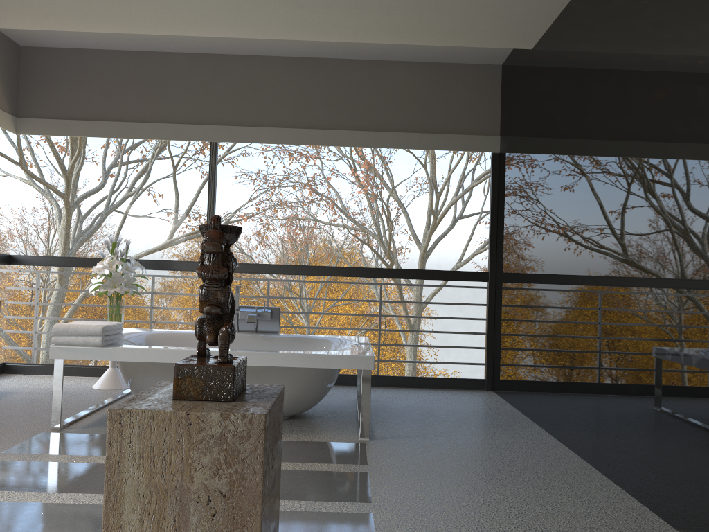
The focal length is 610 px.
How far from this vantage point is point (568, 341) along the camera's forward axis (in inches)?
147

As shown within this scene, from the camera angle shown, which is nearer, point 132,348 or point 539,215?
point 132,348

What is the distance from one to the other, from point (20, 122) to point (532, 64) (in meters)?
4.51

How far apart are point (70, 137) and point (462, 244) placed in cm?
1431

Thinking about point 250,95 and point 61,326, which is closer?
point 61,326

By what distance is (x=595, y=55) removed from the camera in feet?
11.4

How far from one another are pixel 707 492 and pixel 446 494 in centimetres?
104

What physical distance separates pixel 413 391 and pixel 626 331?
106 inches

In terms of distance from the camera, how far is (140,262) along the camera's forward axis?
5613 mm

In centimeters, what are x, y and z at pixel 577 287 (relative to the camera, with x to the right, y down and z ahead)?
(131, 16, 362)

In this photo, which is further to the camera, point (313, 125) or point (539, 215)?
point (313, 125)

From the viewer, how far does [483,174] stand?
1880cm

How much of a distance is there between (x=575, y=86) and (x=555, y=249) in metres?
1.03

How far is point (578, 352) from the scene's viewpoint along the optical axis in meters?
3.56

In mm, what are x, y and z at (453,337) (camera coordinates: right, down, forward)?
(1194, 941, 7428)

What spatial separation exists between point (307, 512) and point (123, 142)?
6.51m

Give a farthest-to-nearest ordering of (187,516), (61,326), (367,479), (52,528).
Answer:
(61,326) > (367,479) > (52,528) > (187,516)

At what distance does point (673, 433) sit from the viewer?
2.51 metres

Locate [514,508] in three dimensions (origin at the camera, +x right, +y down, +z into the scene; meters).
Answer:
(0.69, 1.07, 2.64)

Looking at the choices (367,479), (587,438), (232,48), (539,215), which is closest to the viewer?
(367,479)

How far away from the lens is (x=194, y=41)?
538 cm

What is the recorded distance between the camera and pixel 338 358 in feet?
12.1

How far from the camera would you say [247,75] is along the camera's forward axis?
5654 millimetres
